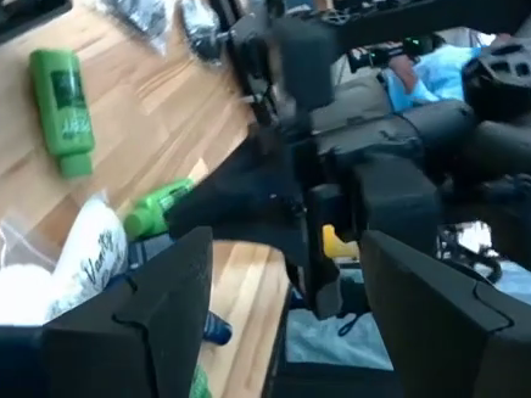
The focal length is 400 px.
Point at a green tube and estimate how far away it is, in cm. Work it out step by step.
Pixel: (62, 106)
Edge pixels: (50, 49), (76, 175)
Size in pixels = sqrt((76 - 50)^2 + (175 - 49)^2) = 129 px
Real size: about 10.0 cm
Depth = focal length * real size / size in pixels = 400 * 10.0 / 129 = 31.0 cm
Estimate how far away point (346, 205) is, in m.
0.229
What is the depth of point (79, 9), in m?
0.366
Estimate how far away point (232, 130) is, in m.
0.618
